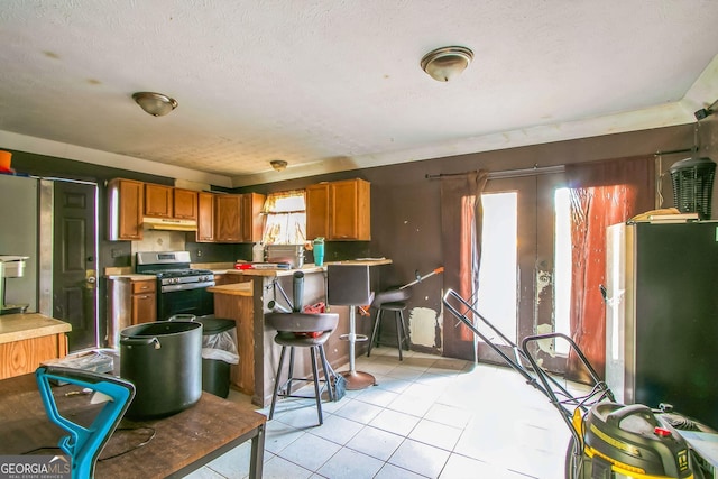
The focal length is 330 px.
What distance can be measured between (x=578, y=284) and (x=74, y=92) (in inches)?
185

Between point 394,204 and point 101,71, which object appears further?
point 394,204

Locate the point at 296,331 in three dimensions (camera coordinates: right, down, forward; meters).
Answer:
(-0.46, 0.68, 2.44)

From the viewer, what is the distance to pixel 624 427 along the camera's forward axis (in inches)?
48.9

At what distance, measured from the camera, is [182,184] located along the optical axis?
537cm

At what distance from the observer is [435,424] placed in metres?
2.49

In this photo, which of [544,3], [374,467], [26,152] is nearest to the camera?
[544,3]

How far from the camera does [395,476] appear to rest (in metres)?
1.93

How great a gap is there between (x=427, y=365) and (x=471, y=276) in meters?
1.12

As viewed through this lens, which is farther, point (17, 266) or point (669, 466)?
point (17, 266)

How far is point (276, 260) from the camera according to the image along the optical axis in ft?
14.3

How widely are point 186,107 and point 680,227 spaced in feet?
12.0

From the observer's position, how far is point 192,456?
810 mm

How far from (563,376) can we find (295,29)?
383 cm

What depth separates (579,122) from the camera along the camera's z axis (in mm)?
3254

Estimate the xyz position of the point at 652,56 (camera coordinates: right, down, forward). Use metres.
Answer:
(1.89, -1.18, 2.12)

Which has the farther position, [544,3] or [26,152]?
[26,152]

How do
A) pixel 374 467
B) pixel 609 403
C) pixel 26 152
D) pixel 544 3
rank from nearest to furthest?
1. pixel 609 403
2. pixel 544 3
3. pixel 374 467
4. pixel 26 152

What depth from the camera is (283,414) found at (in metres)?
2.63

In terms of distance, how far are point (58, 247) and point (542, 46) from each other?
5171mm

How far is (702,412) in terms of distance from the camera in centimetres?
179

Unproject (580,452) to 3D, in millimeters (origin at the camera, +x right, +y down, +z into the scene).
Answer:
(930, 895, 1386)

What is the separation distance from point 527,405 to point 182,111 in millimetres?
3981
